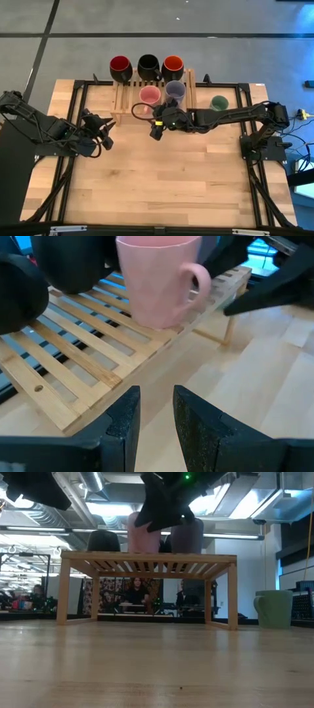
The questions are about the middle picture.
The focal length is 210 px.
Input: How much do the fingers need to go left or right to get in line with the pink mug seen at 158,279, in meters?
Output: 0.012 m right.
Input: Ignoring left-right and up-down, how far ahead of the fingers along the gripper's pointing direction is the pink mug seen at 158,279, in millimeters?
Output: 127 mm.
